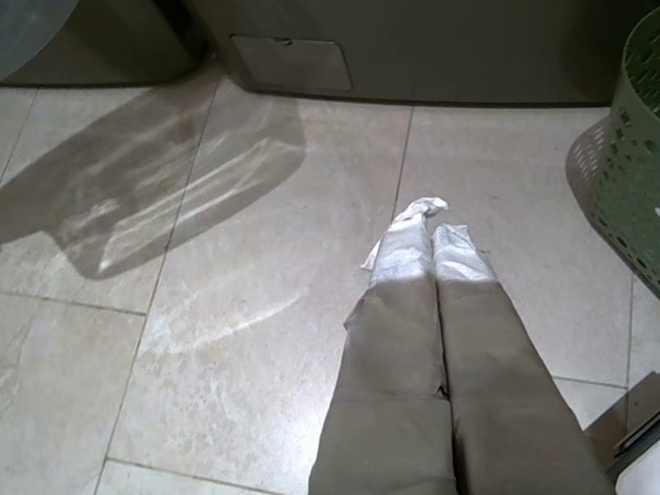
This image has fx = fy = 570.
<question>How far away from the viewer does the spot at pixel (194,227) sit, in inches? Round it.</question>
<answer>Approximately 34 in.</answer>
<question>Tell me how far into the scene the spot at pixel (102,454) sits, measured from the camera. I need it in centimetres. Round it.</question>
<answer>Approximately 78 cm.</answer>
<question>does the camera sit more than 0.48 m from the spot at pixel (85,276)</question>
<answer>Yes.</answer>
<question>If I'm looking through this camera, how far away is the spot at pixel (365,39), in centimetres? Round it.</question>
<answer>Approximately 74 cm.</answer>
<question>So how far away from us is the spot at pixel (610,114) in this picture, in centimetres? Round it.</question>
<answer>Approximately 54 cm.</answer>
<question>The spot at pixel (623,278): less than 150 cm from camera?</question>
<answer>Yes.</answer>
